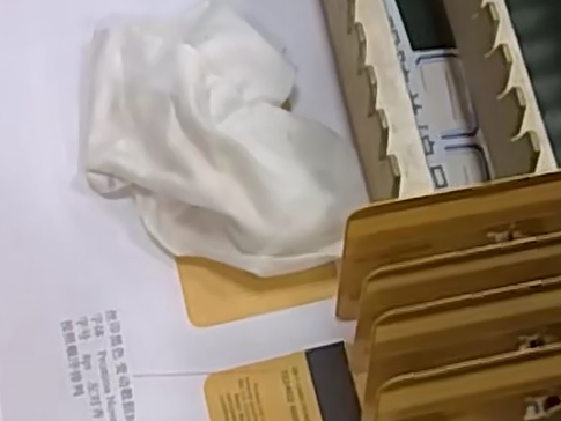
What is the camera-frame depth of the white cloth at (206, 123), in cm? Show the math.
Edges: (80, 156), (357, 157)
True span across the line of sight: about 8.8 cm
Span in the image = sqrt((357 - 80)^2 + (157 - 156)^2) = 277 px
Focal length: about 780 px
Distance from the camera = focal length * true span / span in the image = 780 * 8.8 / 277 = 24.8 cm
